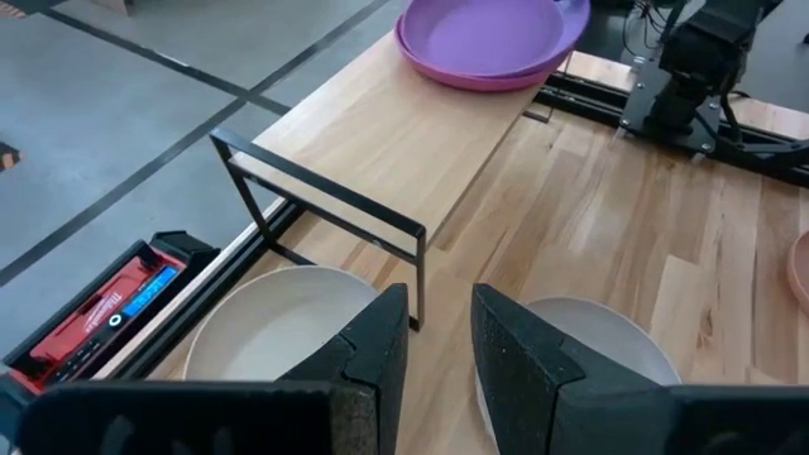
(1) How much up-down offset separates the white plate at (579, 316) from the TCP's approach line in the tool frame, in centimeters? Digits only. Count up as positive.
Solution: -17.3
(2) How much more must the gripper move forward for its fingers to be level with the white plate at (579, 316), in centimeters? Digits only.
Solution: 27.2
(3) Tell me if the white plate at (579, 316) is further right than the fingers.
Solution: yes
